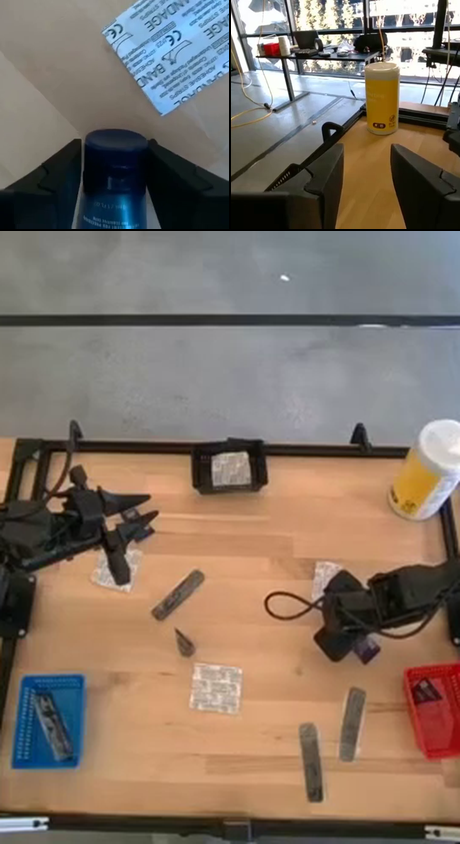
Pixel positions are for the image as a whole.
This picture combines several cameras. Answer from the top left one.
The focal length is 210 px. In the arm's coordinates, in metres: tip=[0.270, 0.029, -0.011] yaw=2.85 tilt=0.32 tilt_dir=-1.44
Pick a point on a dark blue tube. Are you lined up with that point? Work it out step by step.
Dark blue tube: pixel (114, 168)
Going straight down, the gripper lands at: (114, 148)
Error right in the picture ≈ 0.002 m
Error up in the picture ≈ -0.002 m
Picture right, in the arm's axes = (cos(yaw), sin(yaw)) = (cos(2.85), sin(2.85)) = (-0.958, 0.287)
Picture up, in the arm's axes = (-sin(yaw), cos(yaw)) = (-0.287, -0.958)
Move = error right × picture right + error up × picture up = 0.002 × (-0.958, 0.287) + (-0.002) × (-0.287, -0.958) = (-0.001, 0.002) m
Target = tip + move = (0.270, 0.029) + (-0.001, 0.002) = (0.269, 0.031) m
Length of the move = √((-0.001)² + 0.002²) = 0.002 m
Lined up (within 0.02 m)? 0.002 < 0.02, so yes
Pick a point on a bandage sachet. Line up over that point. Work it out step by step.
Bandage sachet: pixel (197, 47)
Going straight down, the gripper lands at: (114, 148)
Error right in the picture ≈ 0.041 m
Error up in the picture ≈ 0.053 m
Picture right, in the arm's axes = (cos(yaw), sin(yaw)) = (cos(2.85), sin(2.85)) = (-0.958, 0.287)
Picture up, in the arm's axes = (-sin(yaw), cos(yaw)) = (-0.287, -0.958)
Move = error right × picture right + error up × picture up = 0.041 × (-0.958, 0.287) + 0.053 × (-0.287, -0.958) = (-0.054, -0.039) m
Target = tip + move = (0.270, 0.029) + (-0.054, -0.039) = (0.216, -0.010) m
Length of the move = √((-0.054)² + (-0.039)²) = 0.067 m
Lined up before the move (within 0.02 m)? 0.067 ≥ 0.02, so no
